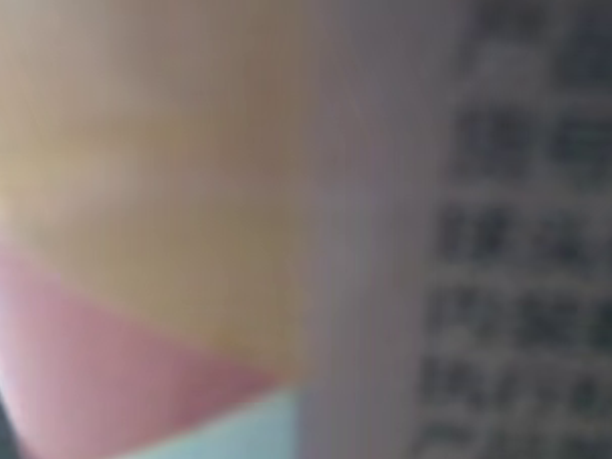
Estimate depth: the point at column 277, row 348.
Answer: ~0.052m
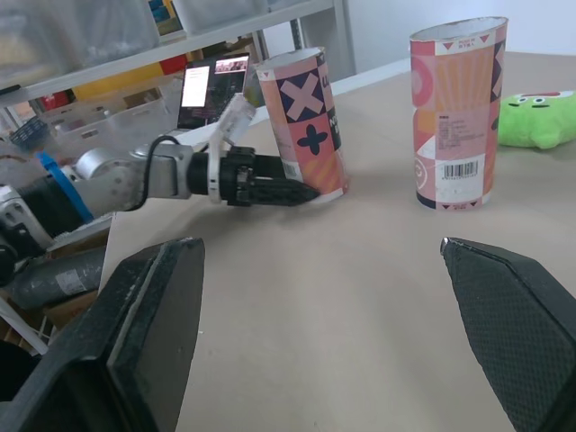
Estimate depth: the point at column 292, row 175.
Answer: ~0.367m
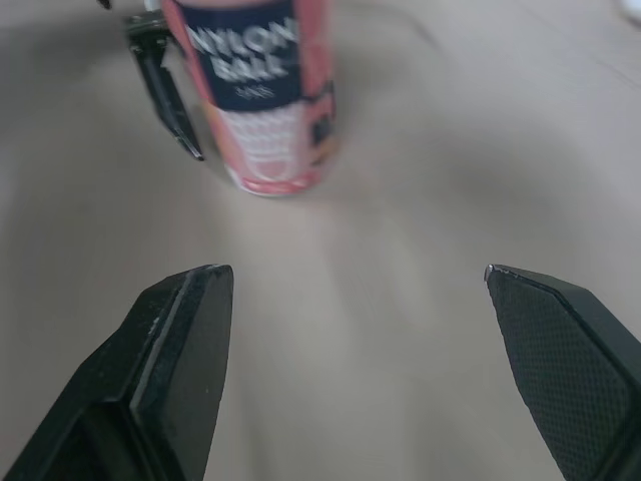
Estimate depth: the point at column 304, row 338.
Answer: ~0.147m
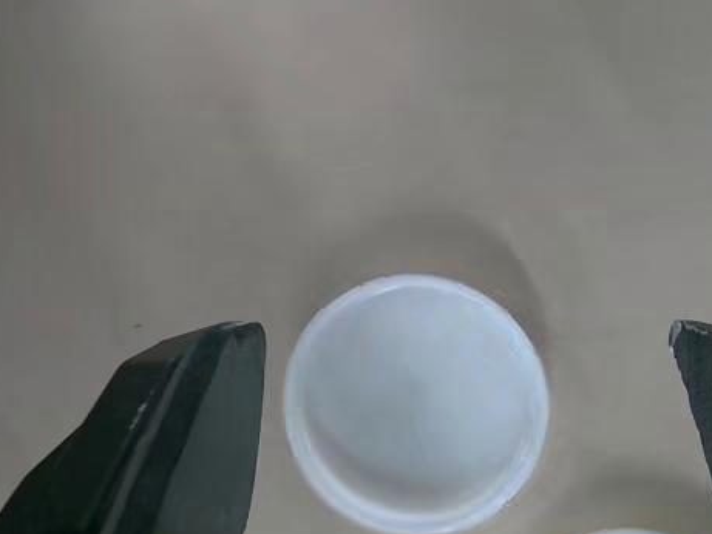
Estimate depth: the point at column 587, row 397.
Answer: ~0.130m
